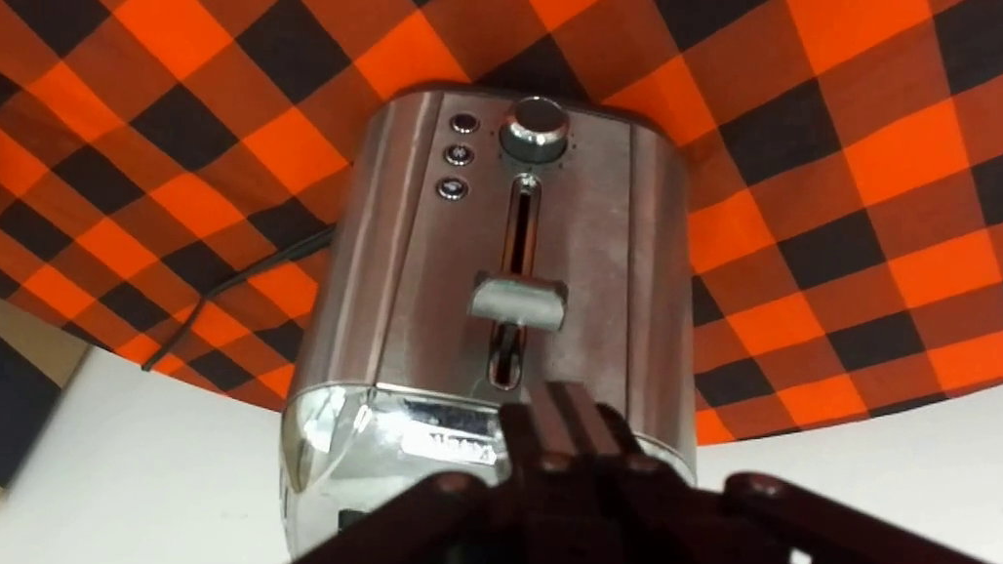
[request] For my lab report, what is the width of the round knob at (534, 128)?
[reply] 2.6 centimetres
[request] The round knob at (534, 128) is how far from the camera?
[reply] 27.8 centimetres
